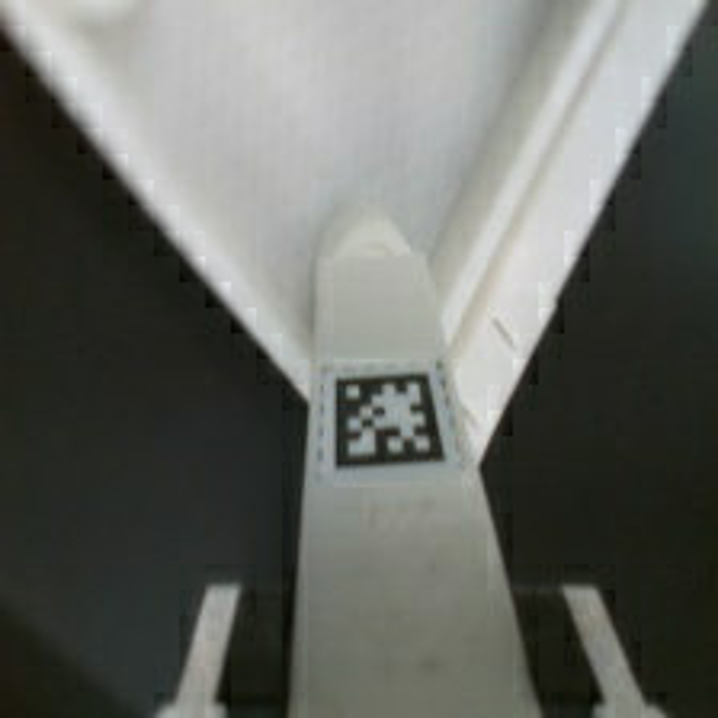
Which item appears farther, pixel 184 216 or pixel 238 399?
pixel 238 399

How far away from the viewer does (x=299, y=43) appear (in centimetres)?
16.9

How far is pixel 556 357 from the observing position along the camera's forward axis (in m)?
0.213

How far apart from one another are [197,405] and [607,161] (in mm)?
151

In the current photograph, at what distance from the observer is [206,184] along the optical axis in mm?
170

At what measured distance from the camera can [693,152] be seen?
0.209 m

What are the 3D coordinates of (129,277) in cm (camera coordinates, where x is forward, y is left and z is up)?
(17.3, 8.0, 1.5)

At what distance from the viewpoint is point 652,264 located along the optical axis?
0.704 feet

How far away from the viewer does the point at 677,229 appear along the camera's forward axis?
21.4cm

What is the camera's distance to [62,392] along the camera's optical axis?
0.577 ft

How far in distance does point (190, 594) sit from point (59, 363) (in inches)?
2.67

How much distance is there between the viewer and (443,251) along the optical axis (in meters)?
0.190

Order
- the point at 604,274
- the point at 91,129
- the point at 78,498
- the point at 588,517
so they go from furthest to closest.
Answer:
the point at 588,517 → the point at 604,274 → the point at 78,498 → the point at 91,129

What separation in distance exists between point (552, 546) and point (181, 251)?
17.3 centimetres

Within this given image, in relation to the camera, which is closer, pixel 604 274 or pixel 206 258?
pixel 206 258

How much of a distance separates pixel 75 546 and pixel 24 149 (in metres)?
0.081

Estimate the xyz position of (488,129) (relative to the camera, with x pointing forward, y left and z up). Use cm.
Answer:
(18.7, -4.6, 4.6)

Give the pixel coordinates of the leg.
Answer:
[392, 530]
